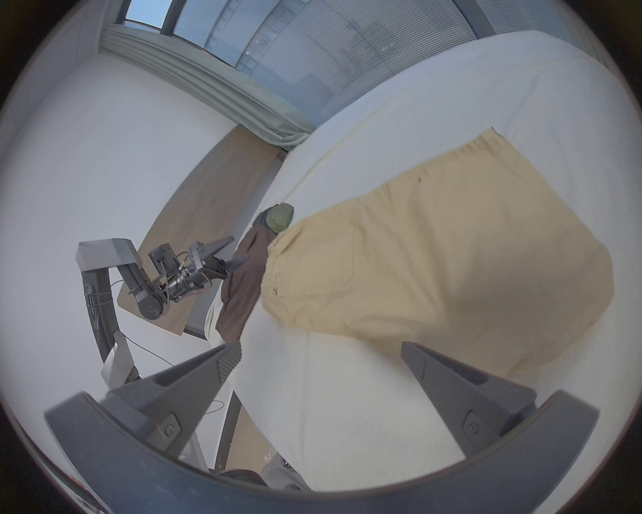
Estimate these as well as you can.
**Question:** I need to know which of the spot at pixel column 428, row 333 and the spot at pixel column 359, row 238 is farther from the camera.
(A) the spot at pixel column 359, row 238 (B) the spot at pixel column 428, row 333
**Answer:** A

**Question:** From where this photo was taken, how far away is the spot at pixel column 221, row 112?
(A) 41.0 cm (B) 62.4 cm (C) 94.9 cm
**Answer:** C

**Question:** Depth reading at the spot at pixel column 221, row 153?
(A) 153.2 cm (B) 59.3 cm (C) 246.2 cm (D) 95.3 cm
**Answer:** D

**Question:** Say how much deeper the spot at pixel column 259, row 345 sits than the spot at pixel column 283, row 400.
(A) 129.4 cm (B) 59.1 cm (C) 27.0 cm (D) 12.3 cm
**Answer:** D

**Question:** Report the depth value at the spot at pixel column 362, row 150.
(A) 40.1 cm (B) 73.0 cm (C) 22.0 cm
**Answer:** A

